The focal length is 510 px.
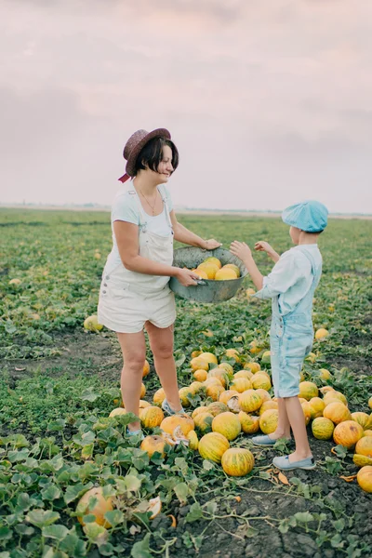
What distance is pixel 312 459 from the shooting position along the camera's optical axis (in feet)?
11.2

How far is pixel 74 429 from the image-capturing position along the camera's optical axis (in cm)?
392

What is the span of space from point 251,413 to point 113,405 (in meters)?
1.14

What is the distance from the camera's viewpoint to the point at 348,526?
2.83 meters

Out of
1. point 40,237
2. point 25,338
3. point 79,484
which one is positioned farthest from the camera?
point 40,237

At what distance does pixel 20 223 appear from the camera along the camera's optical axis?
109 ft

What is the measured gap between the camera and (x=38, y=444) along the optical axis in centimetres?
342

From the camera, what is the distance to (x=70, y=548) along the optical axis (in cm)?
249

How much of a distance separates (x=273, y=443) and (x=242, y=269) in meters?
1.28

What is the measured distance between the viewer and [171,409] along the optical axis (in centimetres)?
407

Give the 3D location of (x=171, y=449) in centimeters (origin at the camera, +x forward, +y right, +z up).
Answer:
(347, -10, -116)

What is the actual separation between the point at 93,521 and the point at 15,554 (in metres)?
0.39

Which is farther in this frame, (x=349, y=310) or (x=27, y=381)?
(x=349, y=310)

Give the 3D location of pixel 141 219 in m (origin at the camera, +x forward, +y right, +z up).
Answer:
(3.47, -0.30, 0.40)

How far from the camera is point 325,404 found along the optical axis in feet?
13.1

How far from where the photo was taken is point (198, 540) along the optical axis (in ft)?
8.69

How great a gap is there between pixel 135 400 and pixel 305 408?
4.27 feet

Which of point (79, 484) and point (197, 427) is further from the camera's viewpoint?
point (197, 427)

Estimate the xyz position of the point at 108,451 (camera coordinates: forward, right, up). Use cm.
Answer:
(334, -51, -113)

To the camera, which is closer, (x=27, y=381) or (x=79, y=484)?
(x=79, y=484)

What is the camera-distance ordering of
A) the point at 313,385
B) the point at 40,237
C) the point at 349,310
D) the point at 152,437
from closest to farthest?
the point at 152,437 → the point at 313,385 → the point at 349,310 → the point at 40,237

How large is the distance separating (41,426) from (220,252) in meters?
1.94

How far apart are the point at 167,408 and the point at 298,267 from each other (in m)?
1.65
